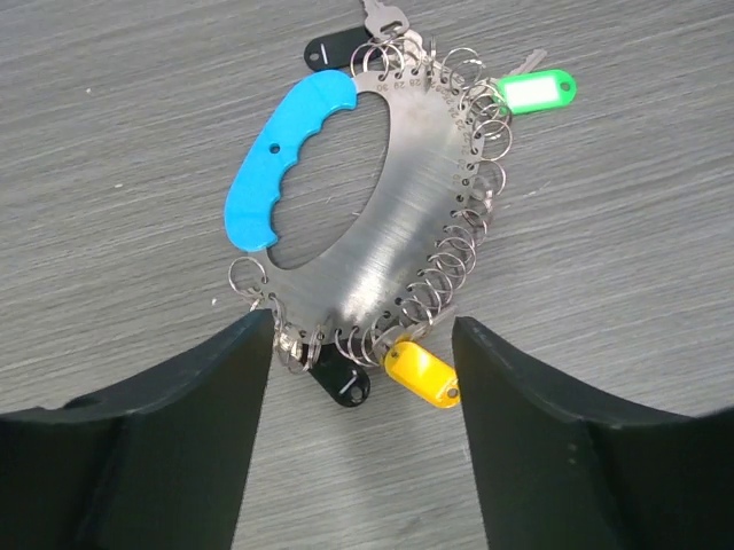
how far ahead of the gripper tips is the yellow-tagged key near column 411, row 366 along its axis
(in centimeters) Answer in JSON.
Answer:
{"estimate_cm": 3.1}
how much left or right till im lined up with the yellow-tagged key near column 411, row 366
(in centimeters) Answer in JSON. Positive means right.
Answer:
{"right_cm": 2.5}
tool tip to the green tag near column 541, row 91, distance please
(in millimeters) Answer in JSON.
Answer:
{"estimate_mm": 190}
